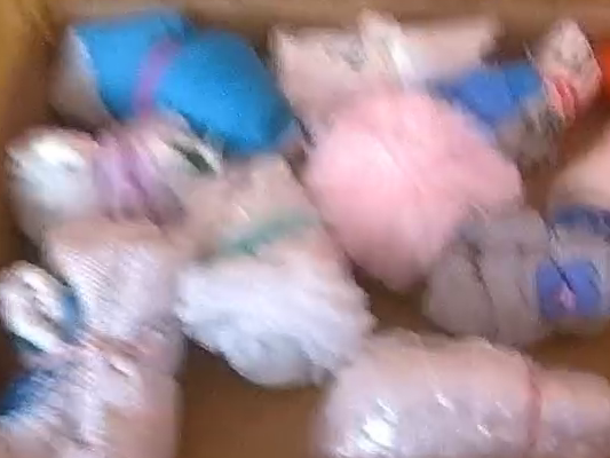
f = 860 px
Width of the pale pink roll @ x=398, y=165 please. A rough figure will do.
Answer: 5 centimetres
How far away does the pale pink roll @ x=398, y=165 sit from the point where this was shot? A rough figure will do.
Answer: 25 centimetres
